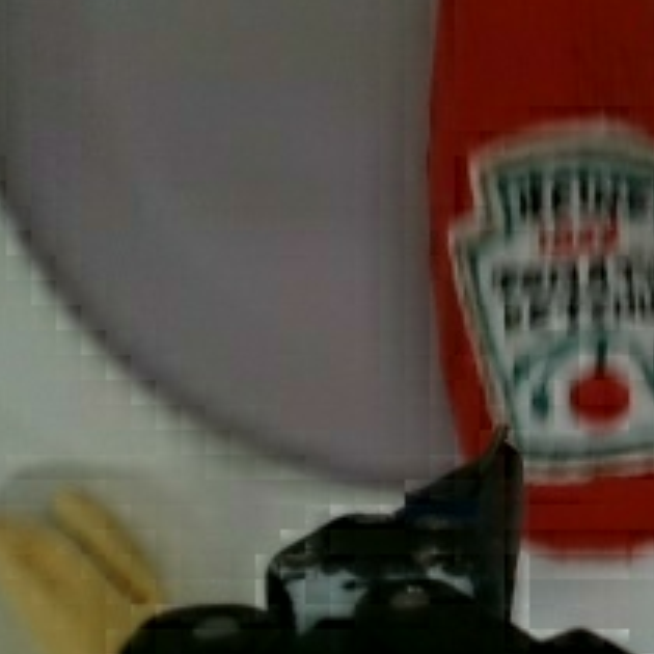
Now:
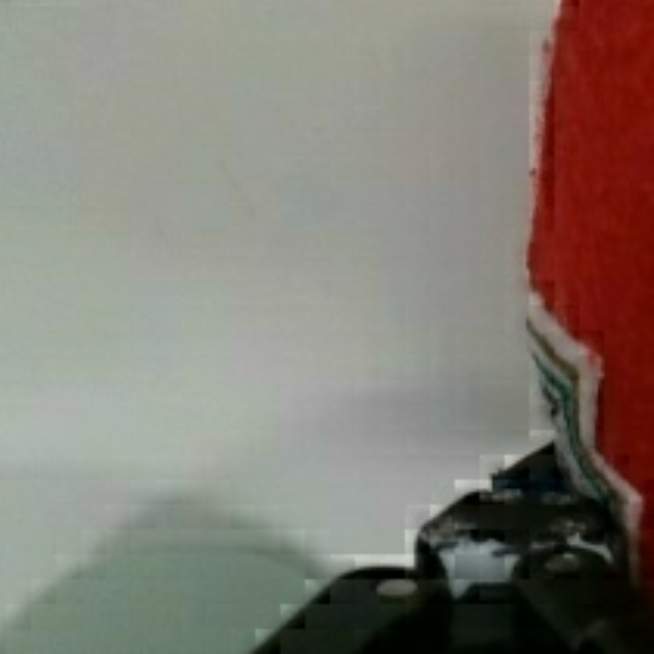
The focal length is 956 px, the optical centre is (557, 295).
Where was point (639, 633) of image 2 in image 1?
on the gripper
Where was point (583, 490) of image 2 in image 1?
on the gripper
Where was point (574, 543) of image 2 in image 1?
on the gripper
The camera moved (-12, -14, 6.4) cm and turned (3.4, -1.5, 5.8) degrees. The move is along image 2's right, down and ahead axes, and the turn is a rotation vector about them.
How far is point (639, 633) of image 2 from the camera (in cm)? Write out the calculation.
Match in image 1: it moves with the camera, so can't triangulate
Estimated depth: about 8.5 cm
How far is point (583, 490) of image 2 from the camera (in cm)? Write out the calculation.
Match in image 1: it moves with the camera, so can't triangulate
Estimated depth: about 14.3 cm
